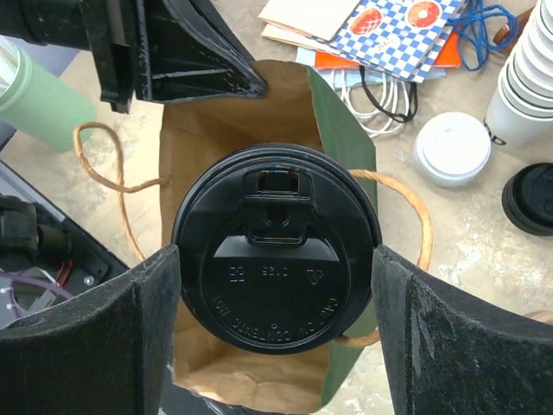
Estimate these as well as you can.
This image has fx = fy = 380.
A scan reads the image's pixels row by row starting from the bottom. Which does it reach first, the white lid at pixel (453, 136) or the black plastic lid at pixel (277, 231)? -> the black plastic lid
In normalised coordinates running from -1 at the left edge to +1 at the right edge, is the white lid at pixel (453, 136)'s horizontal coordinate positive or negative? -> positive
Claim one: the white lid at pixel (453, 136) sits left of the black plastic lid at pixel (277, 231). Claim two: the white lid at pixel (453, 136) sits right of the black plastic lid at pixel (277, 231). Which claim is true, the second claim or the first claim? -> the second claim
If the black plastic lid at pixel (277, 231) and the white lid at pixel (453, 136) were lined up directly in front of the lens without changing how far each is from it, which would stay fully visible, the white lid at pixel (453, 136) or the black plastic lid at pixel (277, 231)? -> the black plastic lid
